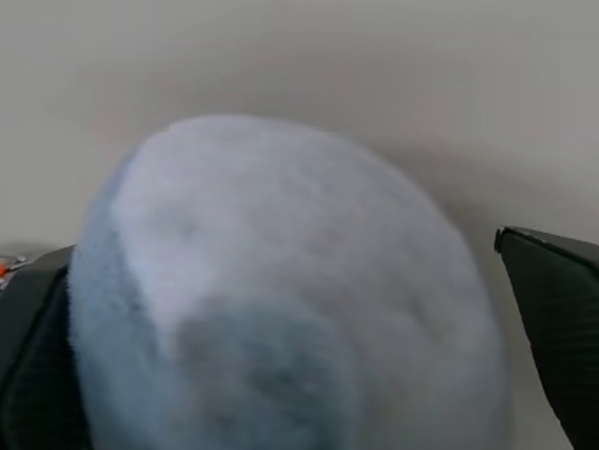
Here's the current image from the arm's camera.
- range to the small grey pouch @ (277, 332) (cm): 6
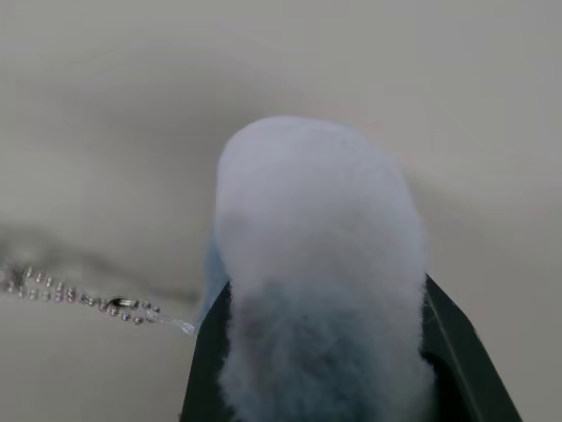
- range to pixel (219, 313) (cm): 7
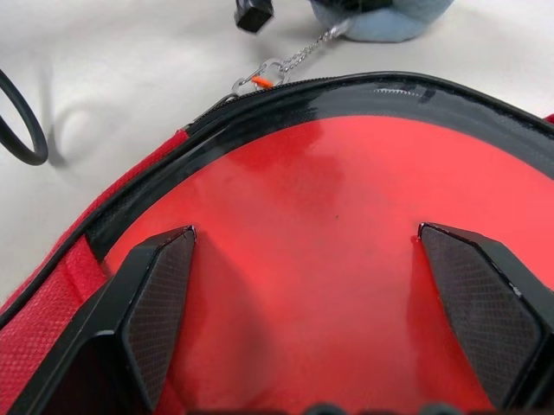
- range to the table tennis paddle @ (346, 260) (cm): 10
